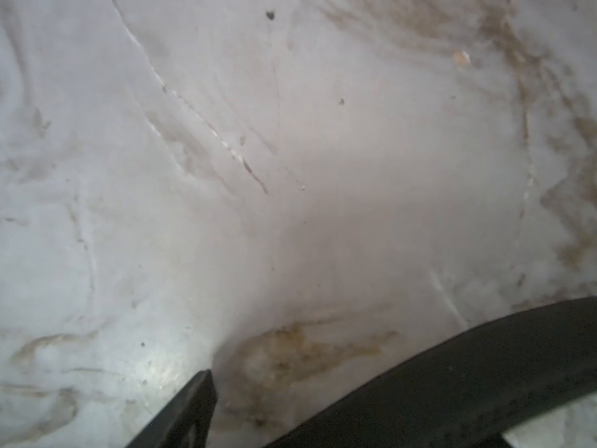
Query: From this vantage point, how far off is the spot at pixel (537, 119)?
(A) 0.086 m
(B) 0.047 m
(C) 0.014 m
(D) 0.025 m
Result: (A) 0.086 m
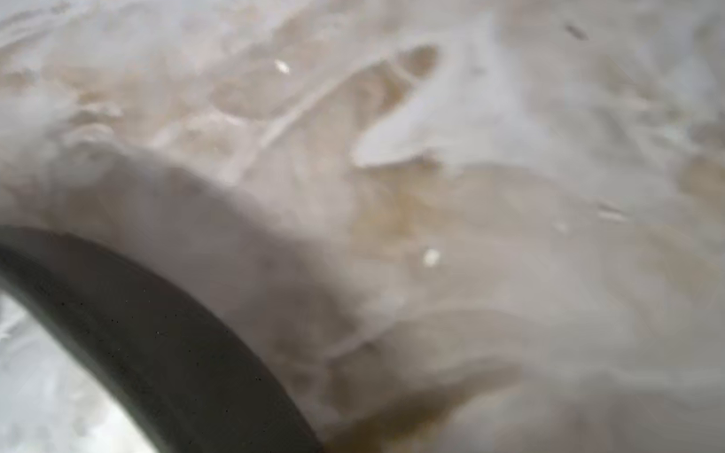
Query: From this vantage point, how far off is the spot at pixel (128, 128)?
(A) 0.246 m
(B) 0.112 m
Result: (B) 0.112 m
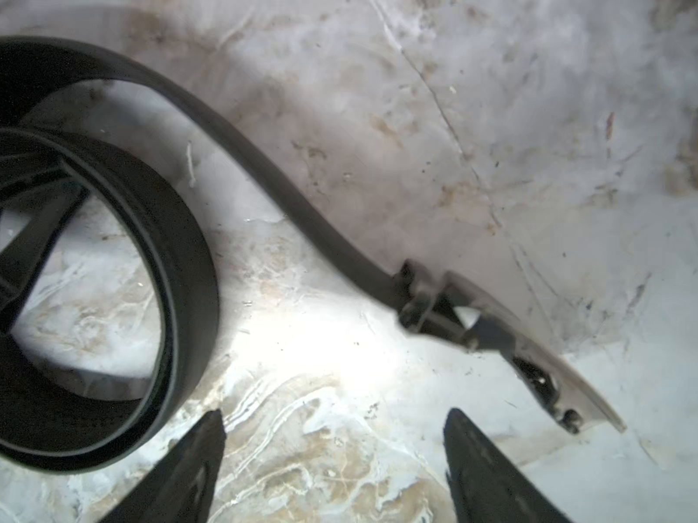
Query: From this vantage point, how far off is the spot at pixel (544, 29)?
(A) 0.197 m
(B) 0.116 m
Result: (B) 0.116 m
